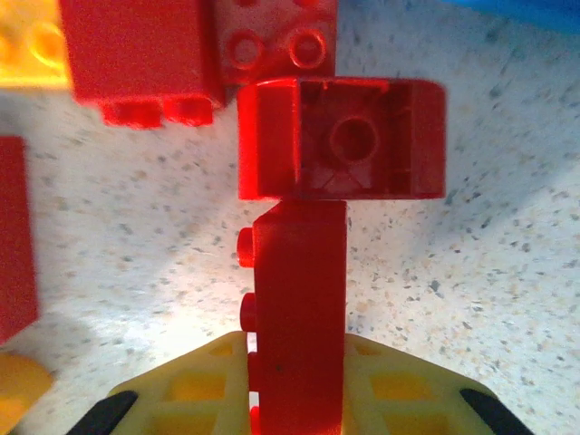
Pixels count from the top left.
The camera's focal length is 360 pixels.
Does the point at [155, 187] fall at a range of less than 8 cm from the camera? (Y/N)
N.
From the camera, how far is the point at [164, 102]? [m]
0.092 m.
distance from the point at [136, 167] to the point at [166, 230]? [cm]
2.3 cm.
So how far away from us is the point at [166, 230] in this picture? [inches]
4.8 in.
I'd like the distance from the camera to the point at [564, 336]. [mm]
133 mm.
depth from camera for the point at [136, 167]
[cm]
11.6 cm.
